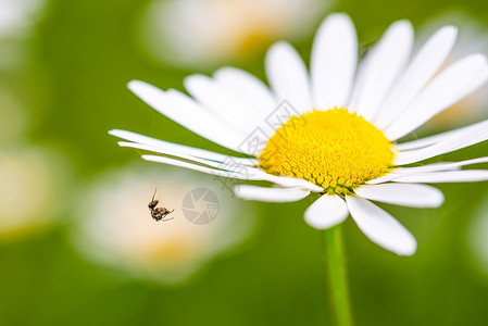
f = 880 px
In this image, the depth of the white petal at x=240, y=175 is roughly one hundred four millimetres.
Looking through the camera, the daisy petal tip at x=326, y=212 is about ninety-three millimetres away.
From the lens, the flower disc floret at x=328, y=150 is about one hundred eleven millimetres away.
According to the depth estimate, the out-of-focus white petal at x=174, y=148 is one hundred nine millimetres from the camera.
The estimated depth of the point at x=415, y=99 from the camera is one hundred twenty-five millimetres.
